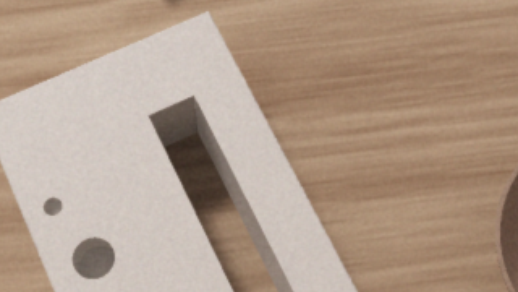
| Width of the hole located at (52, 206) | 6 millimetres |
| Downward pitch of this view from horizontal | 70° |
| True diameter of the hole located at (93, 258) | 13 millimetres |
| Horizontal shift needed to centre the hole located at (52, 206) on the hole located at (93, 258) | 21 millimetres |
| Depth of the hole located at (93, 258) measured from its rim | 13 millimetres |
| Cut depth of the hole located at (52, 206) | 4 millimetres |
